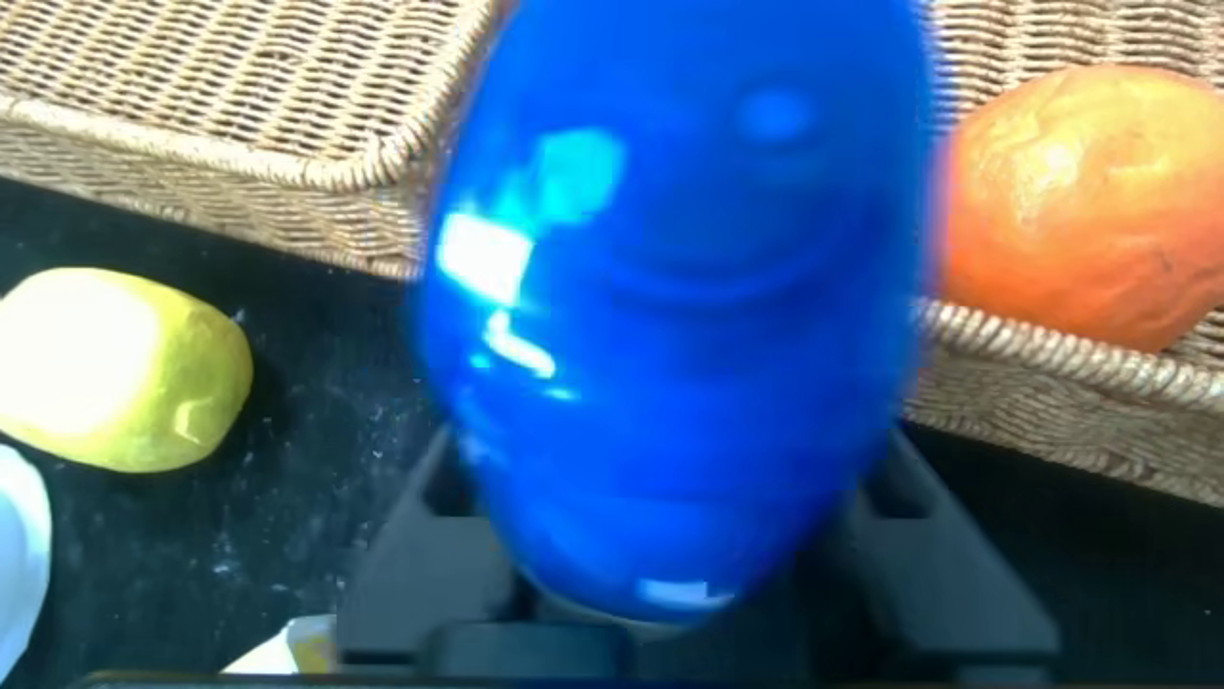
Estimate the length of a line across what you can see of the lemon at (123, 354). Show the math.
True span ~ 5.9 cm
Edges: (101, 468), (139, 277)
Apparent span = sqrt((139 - 101)**2 + (468 - 277)**2) = 195 px
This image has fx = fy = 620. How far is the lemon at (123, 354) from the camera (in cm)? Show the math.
Distance from the camera = focal length * true span / apparent span = 620 * 5.9 / 195 = 18.8 cm
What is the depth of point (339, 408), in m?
0.22
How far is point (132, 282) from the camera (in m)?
0.19
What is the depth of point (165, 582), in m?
0.20
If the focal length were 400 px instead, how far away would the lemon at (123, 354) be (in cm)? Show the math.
Distance from the camera = focal length * true span / apparent span = 400 * 5.9 / 195 = 12.1 cm
